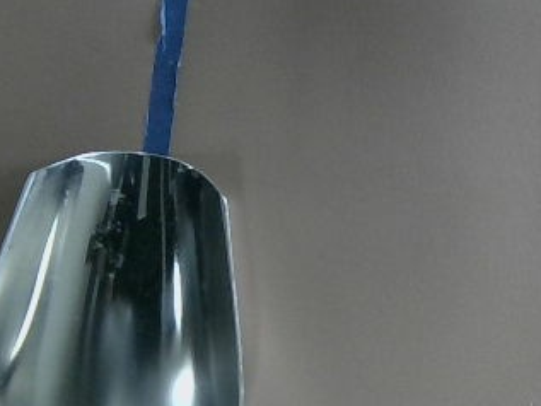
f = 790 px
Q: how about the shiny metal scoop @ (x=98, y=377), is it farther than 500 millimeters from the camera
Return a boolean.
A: false
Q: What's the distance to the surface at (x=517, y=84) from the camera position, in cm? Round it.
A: 30 centimeters
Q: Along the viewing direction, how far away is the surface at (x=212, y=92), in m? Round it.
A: 0.31 meters
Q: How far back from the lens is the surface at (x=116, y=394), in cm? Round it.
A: 28 centimeters
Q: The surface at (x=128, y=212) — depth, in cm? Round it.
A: 30 centimeters
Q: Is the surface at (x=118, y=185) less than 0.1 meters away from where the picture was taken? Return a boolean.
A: false
